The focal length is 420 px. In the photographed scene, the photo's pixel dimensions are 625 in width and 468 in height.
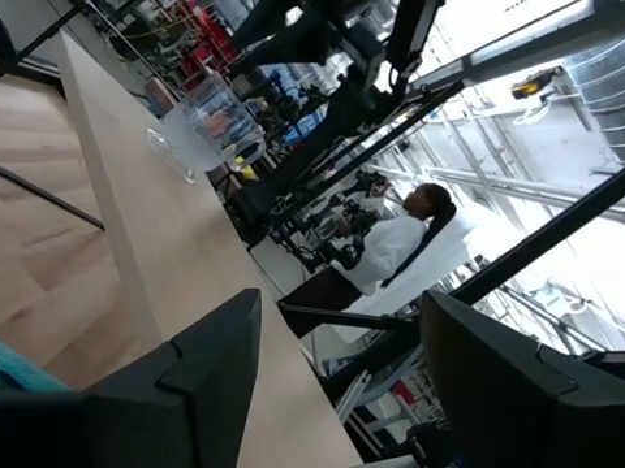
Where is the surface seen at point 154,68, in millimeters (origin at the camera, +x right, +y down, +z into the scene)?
(-1762, -1846, 4671)

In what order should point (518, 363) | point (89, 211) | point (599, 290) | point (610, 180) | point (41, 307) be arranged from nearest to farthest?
point (518, 363) → point (41, 307) → point (89, 211) → point (610, 180) → point (599, 290)

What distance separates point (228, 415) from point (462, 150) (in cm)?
480.6

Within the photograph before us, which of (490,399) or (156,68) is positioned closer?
(490,399)

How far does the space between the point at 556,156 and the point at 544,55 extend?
66.84 inches

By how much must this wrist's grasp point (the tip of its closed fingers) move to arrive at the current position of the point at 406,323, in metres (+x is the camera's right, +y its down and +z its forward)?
(0.167, 0.147, 0.680)

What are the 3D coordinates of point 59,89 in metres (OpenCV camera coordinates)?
(-0.393, -0.225, 0.648)

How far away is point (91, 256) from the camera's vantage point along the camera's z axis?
0.446m

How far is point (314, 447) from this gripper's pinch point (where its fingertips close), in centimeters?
18.2

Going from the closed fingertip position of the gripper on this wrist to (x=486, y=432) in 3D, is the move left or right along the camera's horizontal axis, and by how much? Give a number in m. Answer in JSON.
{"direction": "right", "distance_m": 0.021}

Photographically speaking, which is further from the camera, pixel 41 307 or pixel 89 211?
pixel 89 211

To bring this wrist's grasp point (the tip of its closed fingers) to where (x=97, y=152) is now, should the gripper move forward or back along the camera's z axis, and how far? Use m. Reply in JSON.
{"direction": "forward", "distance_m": 0.143}

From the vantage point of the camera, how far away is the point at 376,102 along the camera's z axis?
1.400ft

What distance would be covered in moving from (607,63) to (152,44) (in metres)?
4.285

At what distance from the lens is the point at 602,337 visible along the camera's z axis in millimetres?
3839

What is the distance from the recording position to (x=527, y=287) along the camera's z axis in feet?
14.771

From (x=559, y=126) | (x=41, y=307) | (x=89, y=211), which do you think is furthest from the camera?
(x=559, y=126)

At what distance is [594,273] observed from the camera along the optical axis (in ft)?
11.790

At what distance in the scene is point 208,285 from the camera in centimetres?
27.2

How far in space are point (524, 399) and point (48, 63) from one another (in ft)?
2.538

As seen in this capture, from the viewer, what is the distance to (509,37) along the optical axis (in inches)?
83.67

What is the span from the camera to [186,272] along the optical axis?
25.2 cm

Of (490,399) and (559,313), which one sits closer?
(490,399)

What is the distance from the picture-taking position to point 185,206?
33.5cm

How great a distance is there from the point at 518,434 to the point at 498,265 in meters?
0.749

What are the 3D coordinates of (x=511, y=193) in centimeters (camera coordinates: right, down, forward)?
(191.7, -39.6, 407.6)

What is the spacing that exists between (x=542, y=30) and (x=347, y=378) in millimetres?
1844
